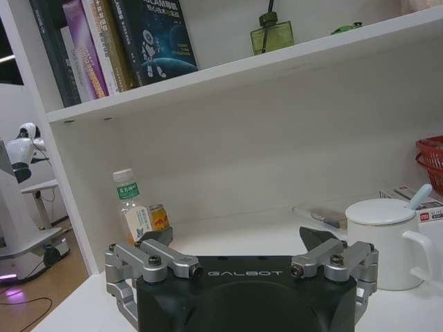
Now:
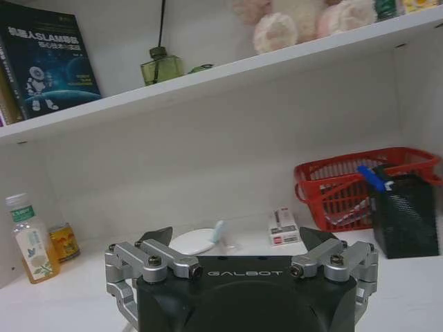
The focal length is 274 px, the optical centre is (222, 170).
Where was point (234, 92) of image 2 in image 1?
[347, 63]
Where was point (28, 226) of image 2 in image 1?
[133, 204]
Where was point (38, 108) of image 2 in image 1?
[151, 75]
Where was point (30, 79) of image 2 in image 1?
[143, 43]
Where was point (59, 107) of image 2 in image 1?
[166, 75]
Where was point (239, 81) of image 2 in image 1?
[382, 44]
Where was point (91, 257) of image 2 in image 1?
[189, 240]
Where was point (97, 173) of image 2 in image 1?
[183, 153]
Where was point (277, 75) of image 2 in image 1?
[414, 40]
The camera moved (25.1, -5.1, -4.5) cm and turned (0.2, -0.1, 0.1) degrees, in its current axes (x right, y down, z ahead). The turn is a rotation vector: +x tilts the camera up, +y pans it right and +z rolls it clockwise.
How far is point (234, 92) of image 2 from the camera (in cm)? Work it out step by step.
Match in image 1: (347, 63)
Lens distortion: small
With the camera's turn undone = (347, 63) rotated by (-0.2, 0.1, -0.1) degrees = (347, 64)
Shift in x = 347 − 234 = 113 px
Pixels from centre = 347 − 222 = 125 px
Depth = (focal length × move right − pixels from centre × move ahead) / shift = (274 × 25.1 − 125 × (-4.5)) / 113 = (6877.4 − (-562.5)) / 113 = 7439.9 / 113 = 65.8 cm
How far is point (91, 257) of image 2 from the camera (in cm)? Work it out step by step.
Match in image 1: (189, 240)
Lens distortion: small
With the camera's turn undone = (189, 240) rotated by (-0.2, 0.1, -0.1) degrees = (190, 241)
Shift in x = 190 − 91 = 99 px
Pixels from centre = 190 − 222 = -32 px
Depth = (focal length × move right − pixels from centre × move ahead) / shift = (274 × 25.1 − (-32) × (-4.5)) / 99 = (6877.4 − 144) / 99 = 6733.4 / 99 = 68.0 cm
